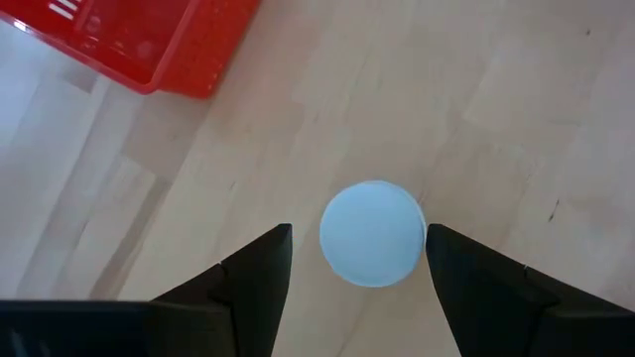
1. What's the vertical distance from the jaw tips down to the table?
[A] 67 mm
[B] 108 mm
A
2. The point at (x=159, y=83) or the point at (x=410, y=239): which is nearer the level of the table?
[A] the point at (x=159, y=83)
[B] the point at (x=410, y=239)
A
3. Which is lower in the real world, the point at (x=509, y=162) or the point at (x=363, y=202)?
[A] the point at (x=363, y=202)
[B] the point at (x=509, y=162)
B
